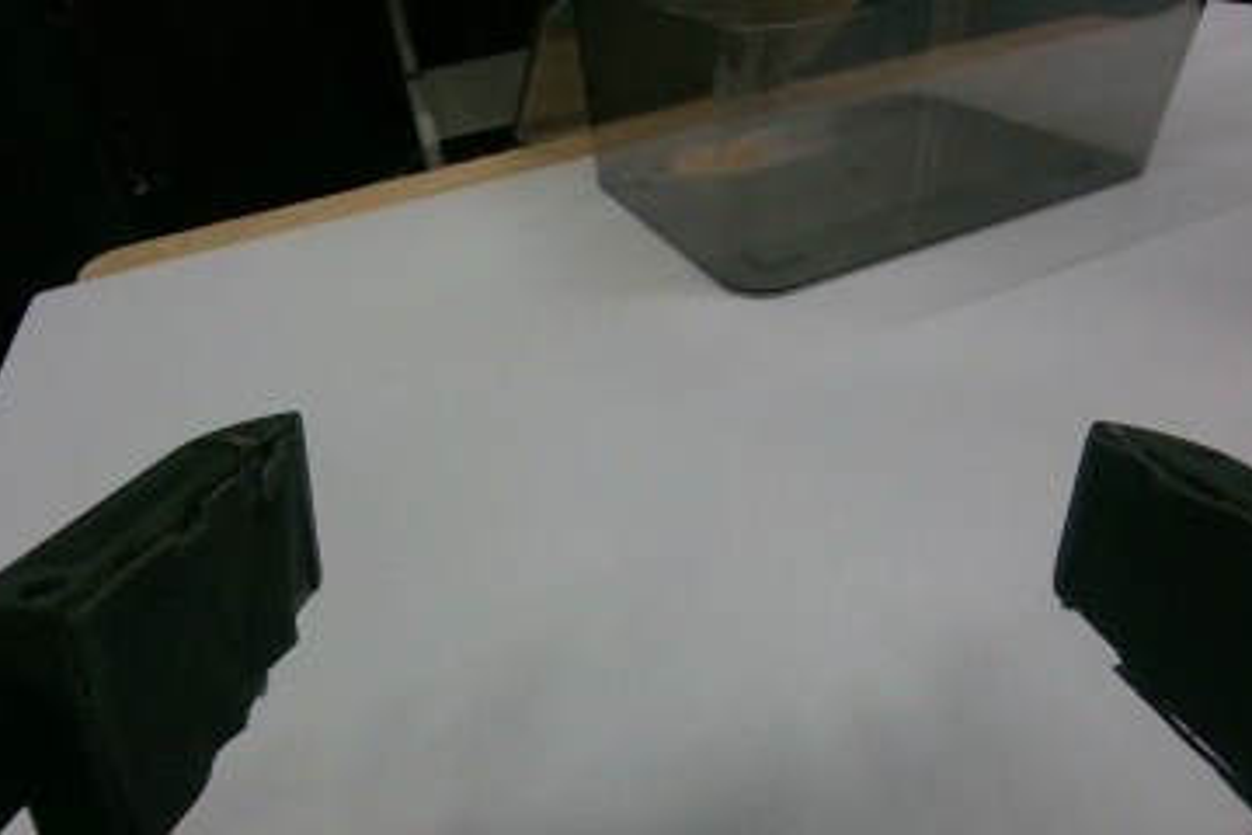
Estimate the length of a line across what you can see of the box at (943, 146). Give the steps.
True size ~ 25.2 cm
Edge pixels: (596, 146), (1149, 146)
Size in pixels = 1149 - 596 = 553 px
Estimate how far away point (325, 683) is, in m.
0.18
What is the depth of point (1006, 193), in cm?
31.8
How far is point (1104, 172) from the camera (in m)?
0.34
